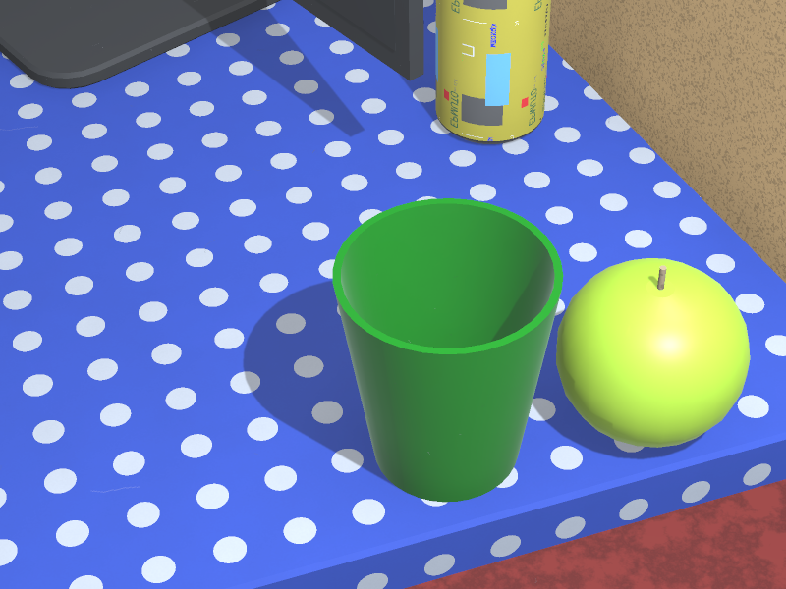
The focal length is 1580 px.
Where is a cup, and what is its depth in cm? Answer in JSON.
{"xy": [447, 301], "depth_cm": 61.1}
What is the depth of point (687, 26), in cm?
69.3
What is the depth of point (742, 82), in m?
0.667
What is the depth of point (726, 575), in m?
1.712
